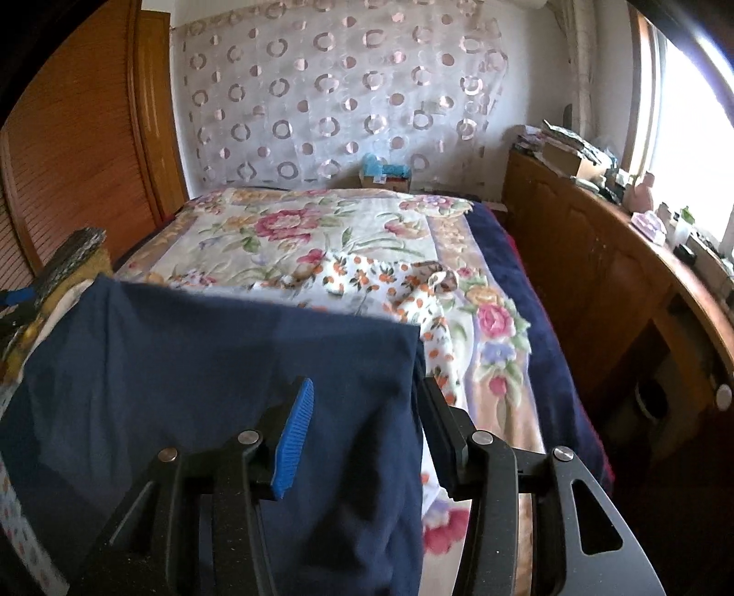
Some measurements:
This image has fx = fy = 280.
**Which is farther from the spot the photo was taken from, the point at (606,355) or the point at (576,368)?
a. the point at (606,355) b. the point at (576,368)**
b

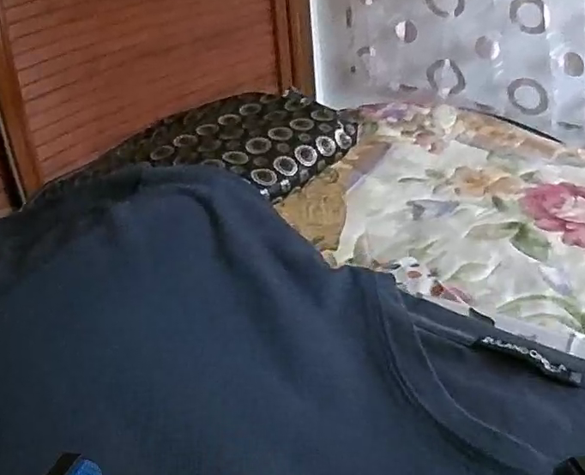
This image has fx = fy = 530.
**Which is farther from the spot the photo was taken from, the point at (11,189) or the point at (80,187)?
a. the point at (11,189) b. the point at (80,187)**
a

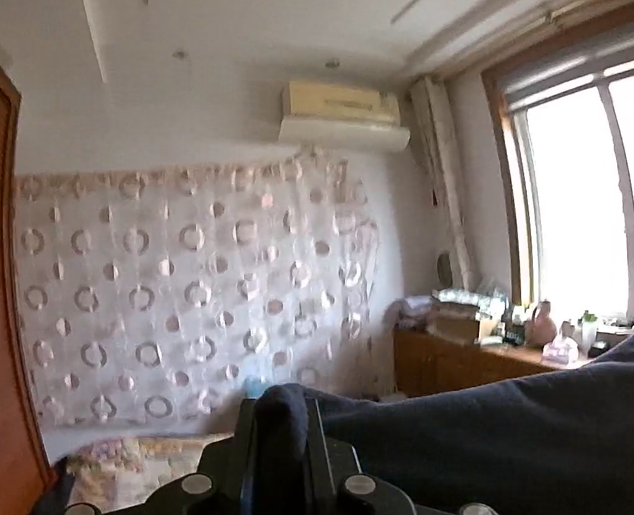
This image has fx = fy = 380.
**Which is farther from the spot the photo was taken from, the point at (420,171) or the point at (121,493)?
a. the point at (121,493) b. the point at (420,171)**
b

